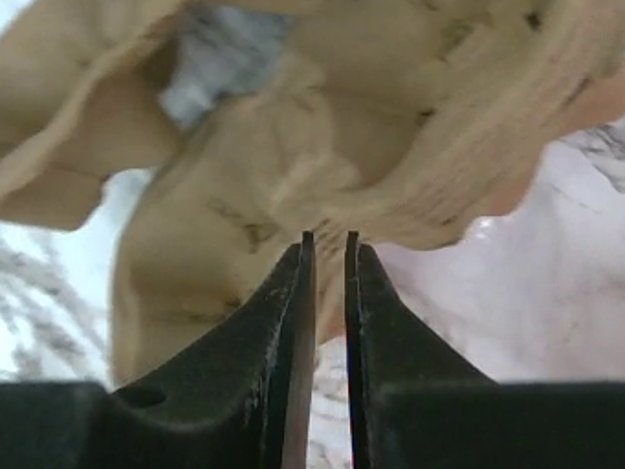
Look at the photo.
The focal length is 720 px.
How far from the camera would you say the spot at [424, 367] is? Somewhere near 8.4cm.
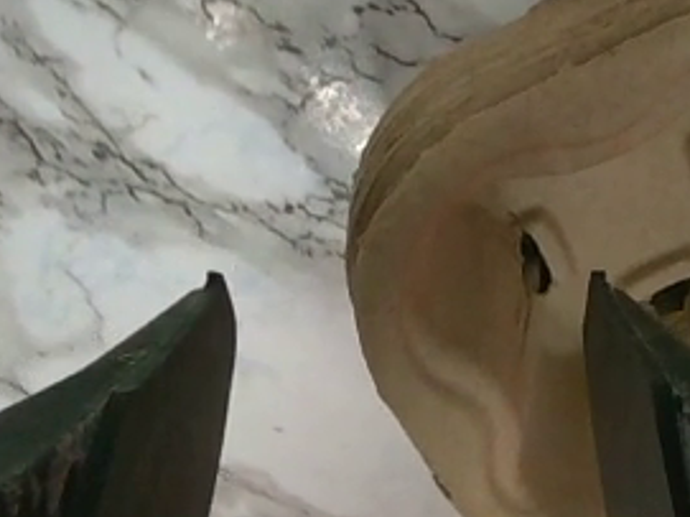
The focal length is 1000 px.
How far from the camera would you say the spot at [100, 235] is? Somewhere near 24.9cm.
